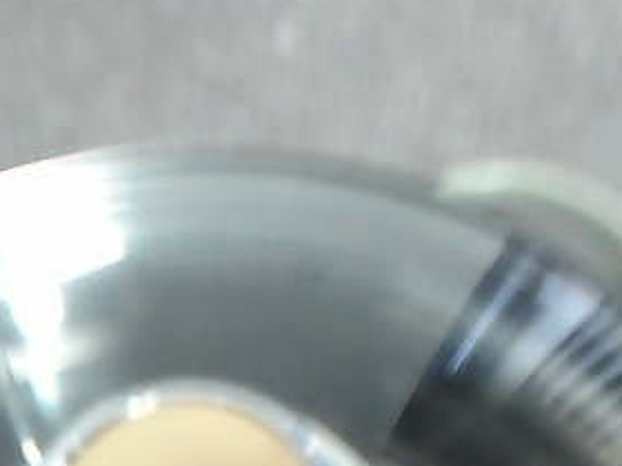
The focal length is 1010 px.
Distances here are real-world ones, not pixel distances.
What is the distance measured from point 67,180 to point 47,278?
0.025m

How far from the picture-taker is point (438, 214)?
24.8 cm

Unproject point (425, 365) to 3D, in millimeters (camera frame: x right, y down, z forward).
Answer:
(28, 33, 252)

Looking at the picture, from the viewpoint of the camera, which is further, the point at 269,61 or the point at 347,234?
the point at 269,61

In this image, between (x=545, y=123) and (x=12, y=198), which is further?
(x=545, y=123)

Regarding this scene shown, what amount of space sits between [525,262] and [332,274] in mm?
45

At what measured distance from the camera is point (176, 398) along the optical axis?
0.493 ft

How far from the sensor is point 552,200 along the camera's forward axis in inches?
10.40

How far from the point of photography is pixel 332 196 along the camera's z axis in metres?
0.247

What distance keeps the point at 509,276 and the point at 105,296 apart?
0.096m

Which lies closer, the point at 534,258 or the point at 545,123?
the point at 534,258

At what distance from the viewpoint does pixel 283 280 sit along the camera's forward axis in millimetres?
248

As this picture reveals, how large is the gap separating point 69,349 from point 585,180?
271 millimetres

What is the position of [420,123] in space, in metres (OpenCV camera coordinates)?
(0.048, -0.048, 0.459)

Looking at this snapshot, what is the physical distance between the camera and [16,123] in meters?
0.453

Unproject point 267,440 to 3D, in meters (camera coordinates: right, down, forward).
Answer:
(-0.006, 0.030, 0.145)

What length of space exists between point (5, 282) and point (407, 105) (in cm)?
27.1

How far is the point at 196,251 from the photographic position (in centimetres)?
24.6

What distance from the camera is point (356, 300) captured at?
249mm

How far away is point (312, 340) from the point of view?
25.1cm

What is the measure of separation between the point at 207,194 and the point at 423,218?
5.2 cm
